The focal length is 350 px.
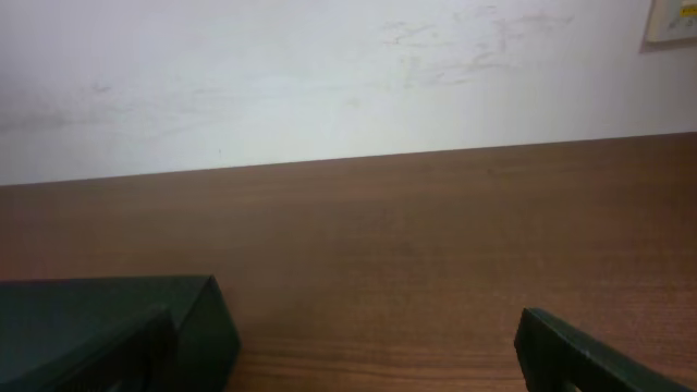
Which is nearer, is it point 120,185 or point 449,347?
point 449,347

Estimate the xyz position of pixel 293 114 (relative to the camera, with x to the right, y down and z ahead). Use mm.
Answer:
(-91, -141, 623)

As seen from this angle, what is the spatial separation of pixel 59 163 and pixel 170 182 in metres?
0.285

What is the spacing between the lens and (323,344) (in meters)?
0.297

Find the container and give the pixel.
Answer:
(109, 320)

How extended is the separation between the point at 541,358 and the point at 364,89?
0.548 m

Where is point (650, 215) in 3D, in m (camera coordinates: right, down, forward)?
(0.335, 0.022, 0.384)

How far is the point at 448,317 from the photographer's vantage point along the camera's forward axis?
303 mm

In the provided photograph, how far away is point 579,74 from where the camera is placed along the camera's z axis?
20.96 inches

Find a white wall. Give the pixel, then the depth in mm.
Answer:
[326,75], 583 mm

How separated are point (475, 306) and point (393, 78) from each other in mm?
391

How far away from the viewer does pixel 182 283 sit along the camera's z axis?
26.5 centimetres

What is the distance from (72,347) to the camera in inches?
8.78

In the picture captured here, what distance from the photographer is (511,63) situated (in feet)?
1.766

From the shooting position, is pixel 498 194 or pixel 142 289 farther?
pixel 498 194

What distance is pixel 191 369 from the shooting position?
0.236 metres

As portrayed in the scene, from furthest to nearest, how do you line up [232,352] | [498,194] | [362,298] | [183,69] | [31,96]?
[31,96] → [183,69] → [498,194] → [362,298] → [232,352]

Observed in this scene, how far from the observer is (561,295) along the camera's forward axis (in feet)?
1.003

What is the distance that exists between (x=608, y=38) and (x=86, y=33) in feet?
2.707
